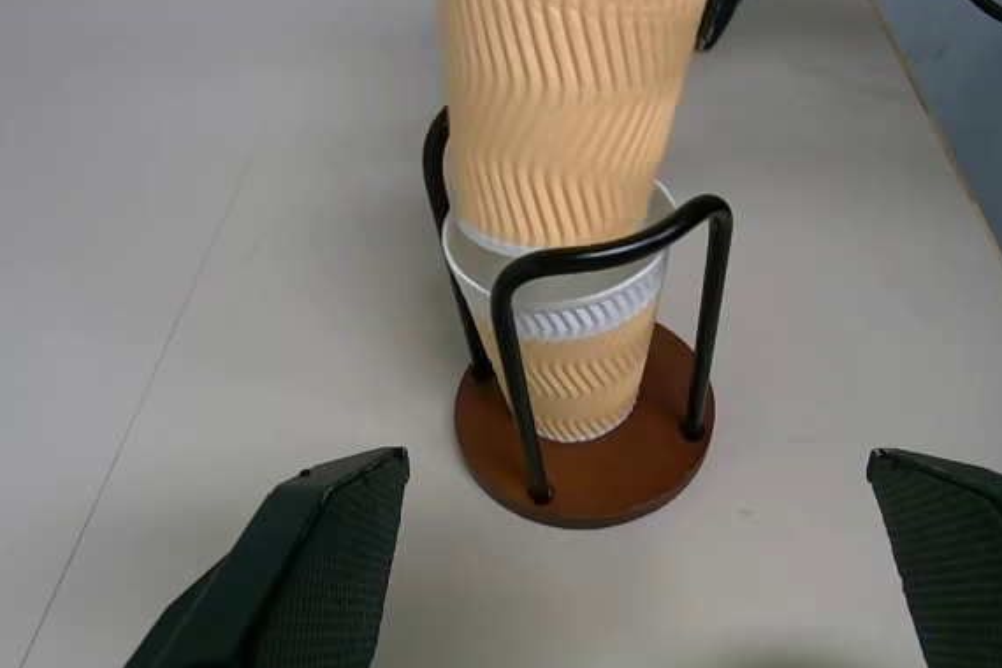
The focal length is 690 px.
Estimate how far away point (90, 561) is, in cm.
26.0
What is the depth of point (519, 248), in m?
0.182
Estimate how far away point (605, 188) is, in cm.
17.2
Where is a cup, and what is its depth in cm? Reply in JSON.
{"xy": [565, 81], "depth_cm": 14.8}
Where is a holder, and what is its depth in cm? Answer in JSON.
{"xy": [619, 477], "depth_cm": 25.6}
